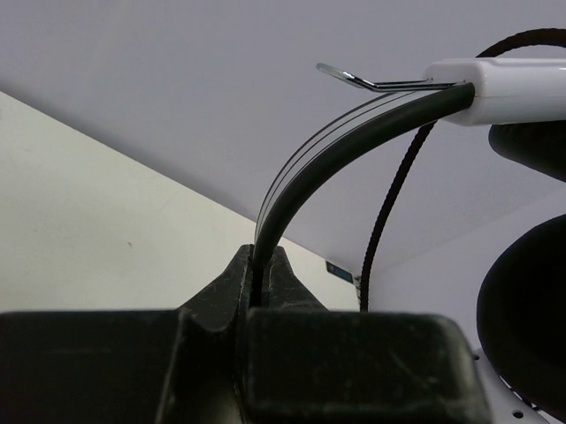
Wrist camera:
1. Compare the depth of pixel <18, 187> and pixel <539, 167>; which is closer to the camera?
Pixel <539, 167> is in front.
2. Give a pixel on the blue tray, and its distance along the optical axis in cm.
This photo doesn't show any blue tray.
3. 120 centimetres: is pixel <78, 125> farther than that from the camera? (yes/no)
no
